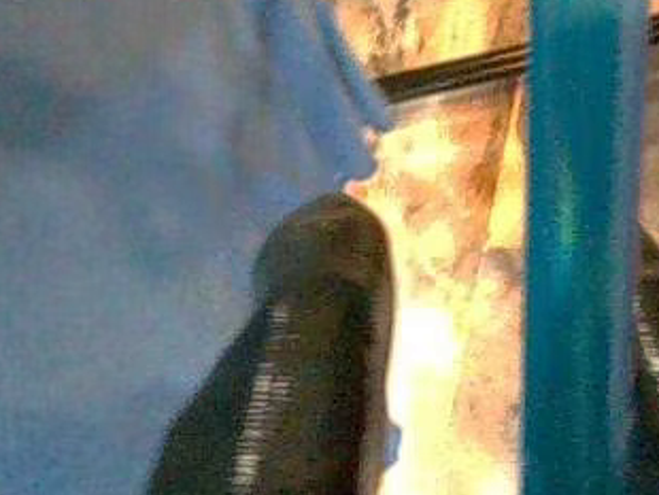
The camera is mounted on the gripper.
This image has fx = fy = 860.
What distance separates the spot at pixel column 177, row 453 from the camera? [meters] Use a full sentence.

The depth of the spot at pixel column 177, row 453 is 0.066 meters.

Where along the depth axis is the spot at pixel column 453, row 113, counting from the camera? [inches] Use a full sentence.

The spot at pixel column 453, row 113 has a depth from the camera of 33.2 inches.

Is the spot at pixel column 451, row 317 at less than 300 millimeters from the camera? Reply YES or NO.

NO

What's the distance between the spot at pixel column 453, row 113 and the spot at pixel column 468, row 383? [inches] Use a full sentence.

Measured in 3D, the distance from the spot at pixel column 453, row 113 to the spot at pixel column 468, row 383 is 10.4 inches.

